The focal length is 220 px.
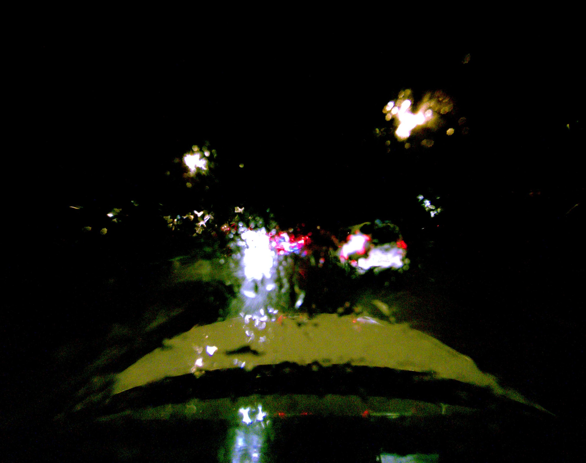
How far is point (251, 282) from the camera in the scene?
7403 mm

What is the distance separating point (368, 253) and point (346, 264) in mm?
1240

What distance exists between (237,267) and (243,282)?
4487mm

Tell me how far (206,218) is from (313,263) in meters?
21.9

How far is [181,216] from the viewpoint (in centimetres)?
1929

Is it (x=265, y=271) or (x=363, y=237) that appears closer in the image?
(x=363, y=237)

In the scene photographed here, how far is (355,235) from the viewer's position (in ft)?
20.9

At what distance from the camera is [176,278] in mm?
8738

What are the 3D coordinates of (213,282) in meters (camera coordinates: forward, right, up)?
(6.27, -2.40, -1.47)

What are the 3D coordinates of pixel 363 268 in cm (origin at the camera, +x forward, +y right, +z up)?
(632, 191, -109)

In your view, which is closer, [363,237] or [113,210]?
[363,237]

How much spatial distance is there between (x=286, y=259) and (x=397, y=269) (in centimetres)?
755

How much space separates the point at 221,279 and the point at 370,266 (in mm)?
5296

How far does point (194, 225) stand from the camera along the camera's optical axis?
2884 cm

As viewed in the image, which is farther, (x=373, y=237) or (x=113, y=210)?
(x=113, y=210)

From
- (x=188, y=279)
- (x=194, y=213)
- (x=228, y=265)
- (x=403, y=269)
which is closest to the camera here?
(x=403, y=269)

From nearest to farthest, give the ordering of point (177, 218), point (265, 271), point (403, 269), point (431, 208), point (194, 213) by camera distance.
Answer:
point (403, 269)
point (265, 271)
point (177, 218)
point (194, 213)
point (431, 208)

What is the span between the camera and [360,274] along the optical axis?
248 inches

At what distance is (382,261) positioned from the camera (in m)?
6.34

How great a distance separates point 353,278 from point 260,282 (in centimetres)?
311

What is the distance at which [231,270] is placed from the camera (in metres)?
10.6

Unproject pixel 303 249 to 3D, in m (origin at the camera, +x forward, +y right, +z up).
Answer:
(12.64, 0.34, -1.12)

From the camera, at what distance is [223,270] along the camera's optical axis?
1051cm
